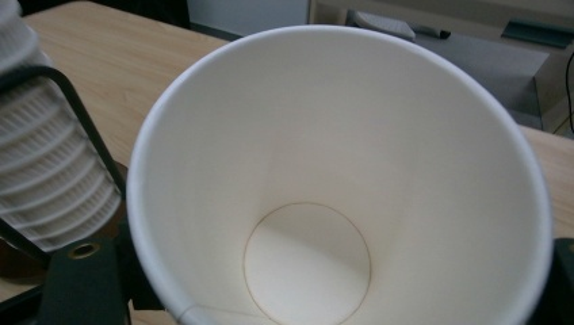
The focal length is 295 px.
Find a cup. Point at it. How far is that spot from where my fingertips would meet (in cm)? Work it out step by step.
Where the fingertips would meet: at (309, 179), depth ≈ 11.2 cm
Cup: at (339, 183), depth ≈ 13.1 cm
Forward = object depth - fingertip depth = 13.1 - 11.2 = 1.9 cm
Right of the fingertips ≈ 1.5 cm
Down from the fingertips ≈ 0.3 cm
Distance = sqrt(forward^2 + right^2 + down^2) = sqrt(1.9^2 + 1.5^2 + 0.3^2) = 2.4 cm
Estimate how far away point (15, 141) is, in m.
0.142
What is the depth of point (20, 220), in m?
0.166
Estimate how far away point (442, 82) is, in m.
0.083
